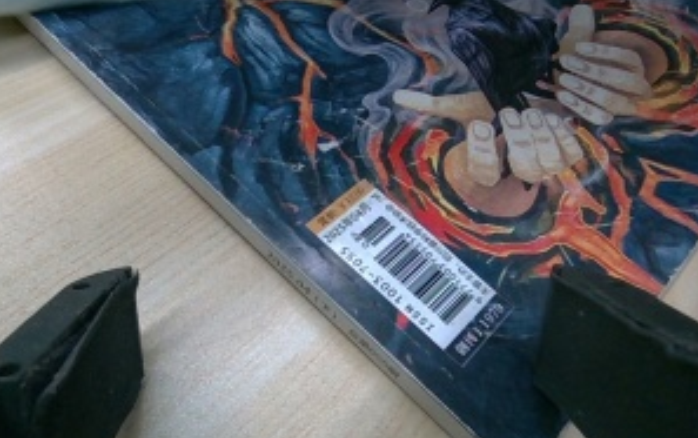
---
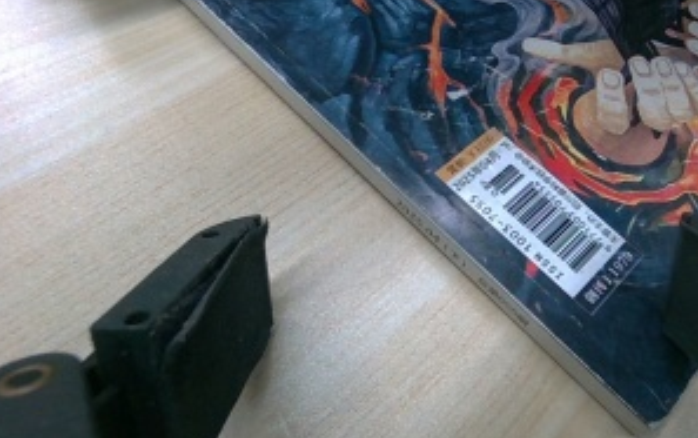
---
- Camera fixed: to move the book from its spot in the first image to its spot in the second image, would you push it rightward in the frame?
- yes
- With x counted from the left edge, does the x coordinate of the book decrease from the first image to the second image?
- no
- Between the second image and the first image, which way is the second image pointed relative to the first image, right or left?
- left
